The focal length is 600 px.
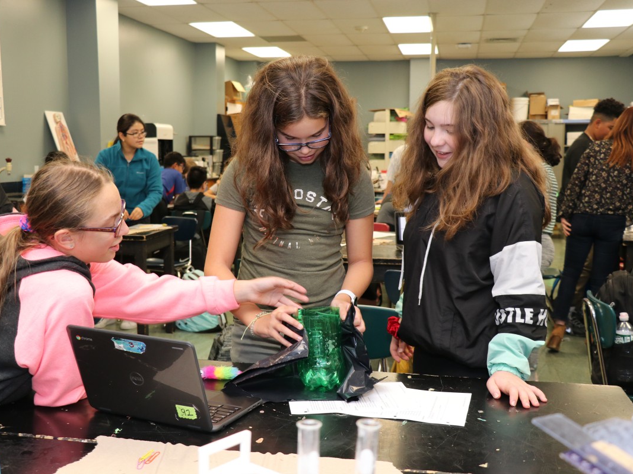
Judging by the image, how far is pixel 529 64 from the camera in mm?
11064

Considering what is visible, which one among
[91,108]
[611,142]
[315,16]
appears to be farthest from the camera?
[315,16]

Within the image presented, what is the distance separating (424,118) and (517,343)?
63 cm

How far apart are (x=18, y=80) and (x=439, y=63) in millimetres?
7963

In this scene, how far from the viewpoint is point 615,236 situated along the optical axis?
12.8 feet

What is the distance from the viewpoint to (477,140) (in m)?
1.40

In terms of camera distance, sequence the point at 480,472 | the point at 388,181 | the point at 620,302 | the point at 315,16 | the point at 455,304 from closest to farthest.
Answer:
the point at 480,472 < the point at 455,304 < the point at 620,302 < the point at 388,181 < the point at 315,16

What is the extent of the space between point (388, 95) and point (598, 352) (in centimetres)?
1006

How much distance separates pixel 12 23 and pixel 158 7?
83.4 inches

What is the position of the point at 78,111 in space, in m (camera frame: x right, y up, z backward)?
(-2.57, 1.36, -6.36)

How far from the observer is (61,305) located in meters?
1.14

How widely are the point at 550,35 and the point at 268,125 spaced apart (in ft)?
28.1

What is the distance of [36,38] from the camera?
581 cm

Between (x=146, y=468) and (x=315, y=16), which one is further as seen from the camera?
(x=315, y=16)

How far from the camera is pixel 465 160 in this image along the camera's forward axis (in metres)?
1.40

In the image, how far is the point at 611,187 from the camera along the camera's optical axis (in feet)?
12.7

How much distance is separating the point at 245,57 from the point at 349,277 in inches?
404

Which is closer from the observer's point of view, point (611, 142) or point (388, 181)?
point (611, 142)

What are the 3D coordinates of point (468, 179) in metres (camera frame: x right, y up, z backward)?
(0.35, 0.13, -1.37)

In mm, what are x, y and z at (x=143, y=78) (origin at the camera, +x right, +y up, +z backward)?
(-2389, 2196, -8180)

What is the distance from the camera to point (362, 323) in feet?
4.35

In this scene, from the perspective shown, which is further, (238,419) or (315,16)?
(315,16)

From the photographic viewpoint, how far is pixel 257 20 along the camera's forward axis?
7730 millimetres
